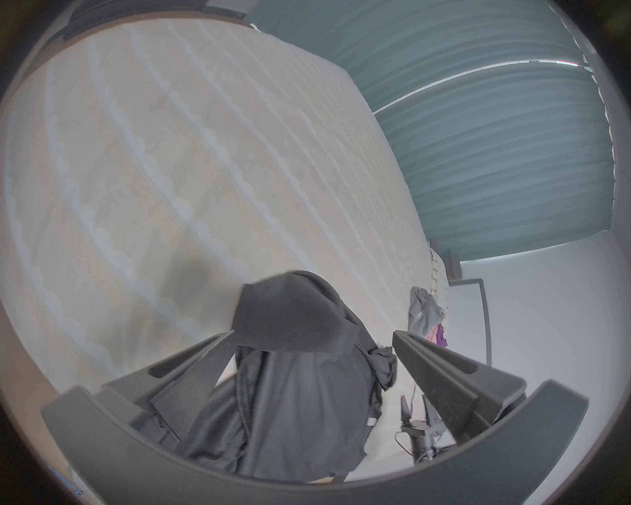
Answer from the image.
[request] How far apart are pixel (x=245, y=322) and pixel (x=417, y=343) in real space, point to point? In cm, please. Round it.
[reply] 16 cm
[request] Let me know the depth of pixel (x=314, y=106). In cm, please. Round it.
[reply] 34 cm
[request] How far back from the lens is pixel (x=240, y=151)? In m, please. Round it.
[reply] 0.19 m
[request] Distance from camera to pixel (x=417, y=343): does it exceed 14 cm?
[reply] no
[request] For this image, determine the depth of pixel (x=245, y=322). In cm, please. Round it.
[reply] 16 cm
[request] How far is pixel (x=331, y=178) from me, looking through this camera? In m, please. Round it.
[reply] 0.33 m
